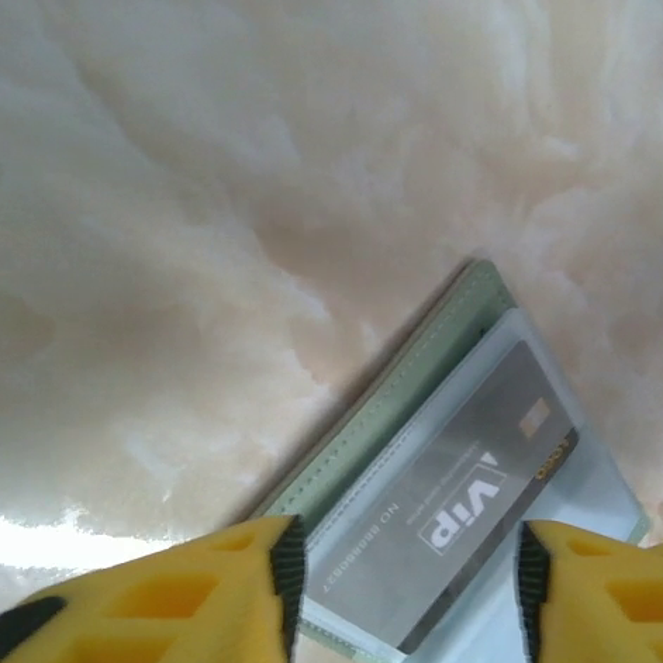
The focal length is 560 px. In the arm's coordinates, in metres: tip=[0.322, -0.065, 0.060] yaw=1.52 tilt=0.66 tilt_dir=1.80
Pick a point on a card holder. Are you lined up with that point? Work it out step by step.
Card holder: pixel (375, 437)
Where the gripper would land if it went straight down: (292, 441)
Error right in the image ~ 0.022 m
Error up in the image ~ -0.006 m
Image right, in the arm's axes = (cos(yaw), sin(yaw)) = (cos(1.52), sin(1.52)) = (0.051, 0.999)
Image up, in the arm's axes = (-sin(yaw), cos(yaw)) = (-0.999, 0.051)
Move = error right * image right + error up * image up = 0.022 * (0.051, 0.999) + (-0.006) * (-0.999, 0.051) = (0.007, 0.022) m
Target = tip + move = (0.322, -0.065) + (0.007, 0.022) = (0.329, -0.043) m
Length of the move = sqrt(0.007**2 + 0.022**2) = 0.023 m
Lined up (within 0.02 m)? 0.023 >= 0.02, so no
